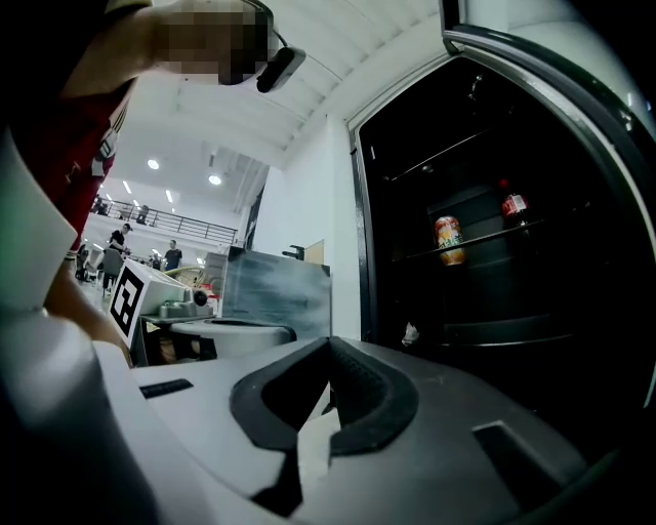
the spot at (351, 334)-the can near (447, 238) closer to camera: the can near (447, 238)
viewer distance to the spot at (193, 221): 526.3 cm
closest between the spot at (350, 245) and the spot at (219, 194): the spot at (350, 245)
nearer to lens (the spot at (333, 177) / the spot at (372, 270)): the spot at (372, 270)
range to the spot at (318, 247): 104.5 cm
